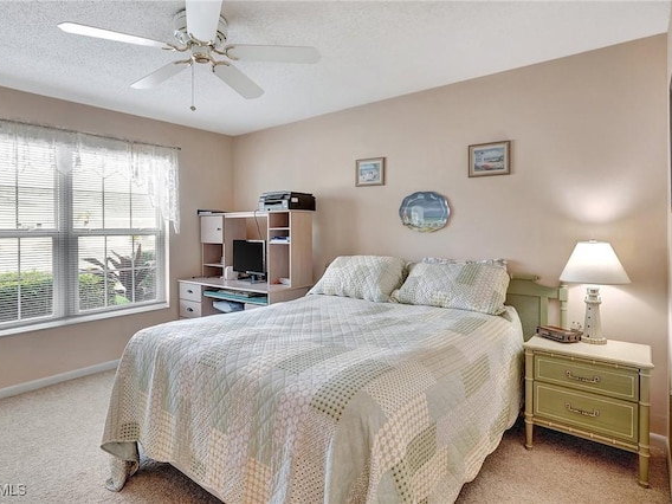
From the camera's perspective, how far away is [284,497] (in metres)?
1.32

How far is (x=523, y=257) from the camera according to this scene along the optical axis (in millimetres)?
2942

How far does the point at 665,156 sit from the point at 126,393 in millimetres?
3358

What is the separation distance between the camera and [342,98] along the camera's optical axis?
11.6 feet

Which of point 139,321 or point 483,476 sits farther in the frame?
point 139,321

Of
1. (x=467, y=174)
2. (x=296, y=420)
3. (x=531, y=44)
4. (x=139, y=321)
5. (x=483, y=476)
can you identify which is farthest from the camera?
(x=139, y=321)

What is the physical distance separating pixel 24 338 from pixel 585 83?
15.2 feet

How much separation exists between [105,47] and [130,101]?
1085 mm

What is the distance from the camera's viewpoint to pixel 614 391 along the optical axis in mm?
2150

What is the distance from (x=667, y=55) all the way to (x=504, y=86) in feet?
3.00

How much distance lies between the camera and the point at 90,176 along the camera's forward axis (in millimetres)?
3657

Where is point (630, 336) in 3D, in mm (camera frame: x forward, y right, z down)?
(2576, 1851, 534)

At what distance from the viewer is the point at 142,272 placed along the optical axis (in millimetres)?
4113

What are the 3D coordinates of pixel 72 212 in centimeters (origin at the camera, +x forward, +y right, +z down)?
(355, -240, -36)

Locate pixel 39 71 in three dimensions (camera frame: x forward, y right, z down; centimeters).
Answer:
(280, -214, -130)

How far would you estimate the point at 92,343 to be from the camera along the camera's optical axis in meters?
3.64

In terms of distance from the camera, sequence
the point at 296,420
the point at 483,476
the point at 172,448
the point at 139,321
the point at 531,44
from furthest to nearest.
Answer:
the point at 139,321 > the point at 531,44 > the point at 483,476 > the point at 172,448 > the point at 296,420

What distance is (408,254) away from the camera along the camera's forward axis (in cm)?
349

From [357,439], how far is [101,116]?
378cm

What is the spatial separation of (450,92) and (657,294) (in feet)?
6.55

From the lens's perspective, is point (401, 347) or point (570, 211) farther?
point (570, 211)

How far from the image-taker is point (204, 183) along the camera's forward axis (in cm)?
455
